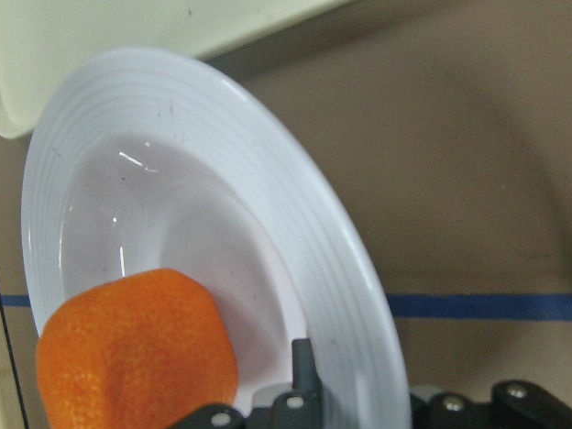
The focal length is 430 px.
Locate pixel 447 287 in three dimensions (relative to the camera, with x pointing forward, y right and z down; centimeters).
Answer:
(16.7, 6.3, 2.9)

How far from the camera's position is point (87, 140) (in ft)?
0.59

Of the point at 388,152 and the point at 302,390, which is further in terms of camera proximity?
the point at 388,152

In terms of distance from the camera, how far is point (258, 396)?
121mm

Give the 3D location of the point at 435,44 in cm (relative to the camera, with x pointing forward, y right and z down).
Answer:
(15.6, 5.5, -6.2)

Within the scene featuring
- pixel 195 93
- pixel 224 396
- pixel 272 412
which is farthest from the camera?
pixel 224 396

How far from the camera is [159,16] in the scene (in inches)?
8.63

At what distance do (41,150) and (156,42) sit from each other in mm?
80

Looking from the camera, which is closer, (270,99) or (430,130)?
(430,130)

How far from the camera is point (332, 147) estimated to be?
0.18m

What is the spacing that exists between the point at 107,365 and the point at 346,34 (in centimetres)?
15.7

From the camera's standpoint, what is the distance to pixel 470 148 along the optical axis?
6.12 inches

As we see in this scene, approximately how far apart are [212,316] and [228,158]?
0.283 ft

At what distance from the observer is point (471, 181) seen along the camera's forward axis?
157 mm

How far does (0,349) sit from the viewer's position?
362 mm

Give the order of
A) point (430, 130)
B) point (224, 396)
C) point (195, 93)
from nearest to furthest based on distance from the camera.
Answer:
1. point (195, 93)
2. point (430, 130)
3. point (224, 396)

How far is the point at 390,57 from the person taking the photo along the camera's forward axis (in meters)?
0.17

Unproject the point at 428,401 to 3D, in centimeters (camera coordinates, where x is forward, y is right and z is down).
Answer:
(11.2, 3.7, 4.9)

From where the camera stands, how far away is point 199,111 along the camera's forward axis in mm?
138

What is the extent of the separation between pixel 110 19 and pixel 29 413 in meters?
0.33

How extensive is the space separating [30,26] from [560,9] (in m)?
0.30

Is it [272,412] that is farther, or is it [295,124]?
[295,124]

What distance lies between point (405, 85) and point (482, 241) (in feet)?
0.22
